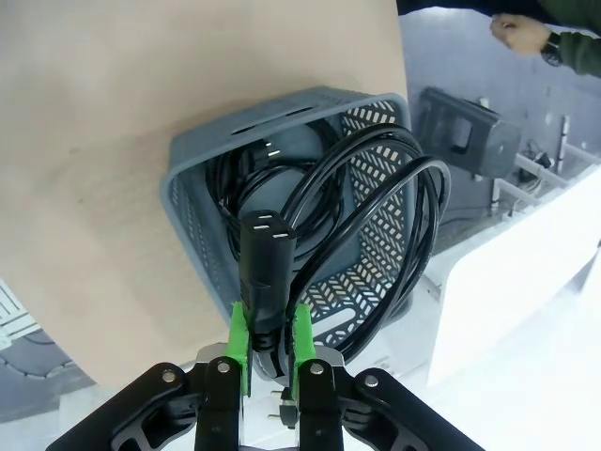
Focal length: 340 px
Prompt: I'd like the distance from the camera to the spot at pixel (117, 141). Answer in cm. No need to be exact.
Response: 31 centimetres or so.

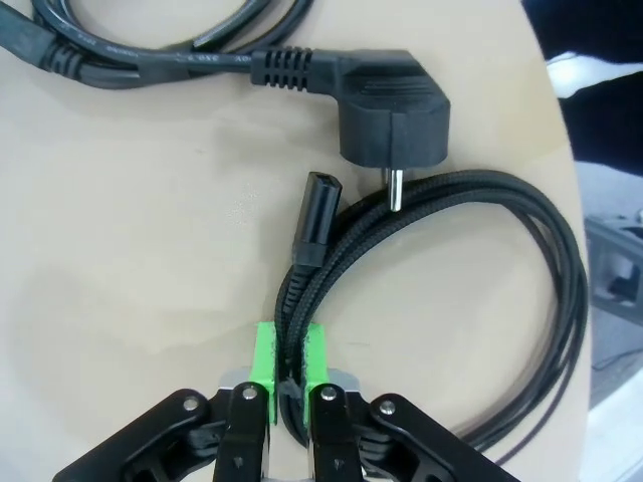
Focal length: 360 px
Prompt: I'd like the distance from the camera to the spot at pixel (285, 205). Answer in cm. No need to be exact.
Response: 14 centimetres or so.

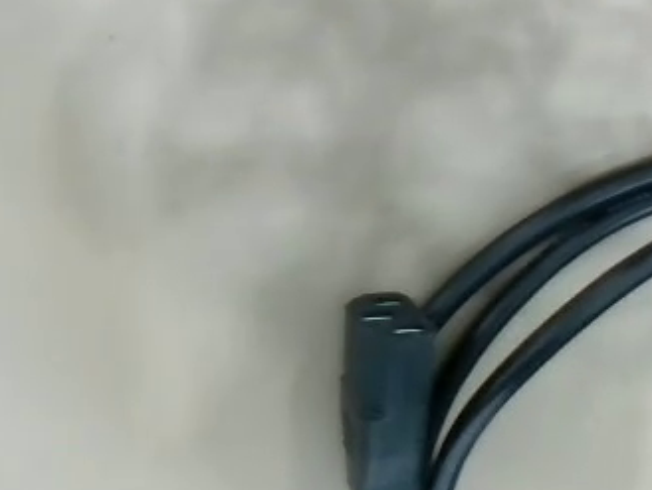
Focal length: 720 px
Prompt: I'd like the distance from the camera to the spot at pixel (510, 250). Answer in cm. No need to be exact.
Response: 16 centimetres or so.

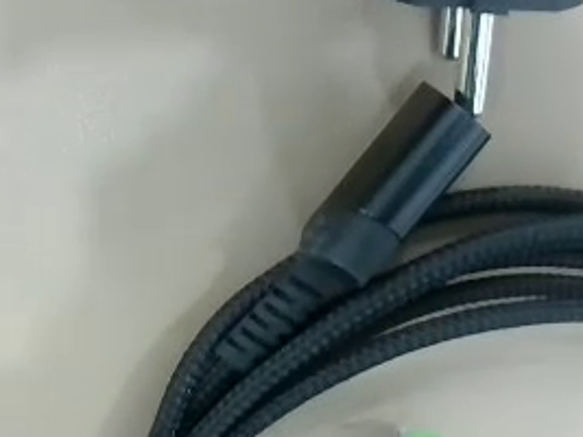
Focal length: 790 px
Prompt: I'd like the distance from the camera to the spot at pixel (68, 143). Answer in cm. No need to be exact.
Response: 12 centimetres or so.

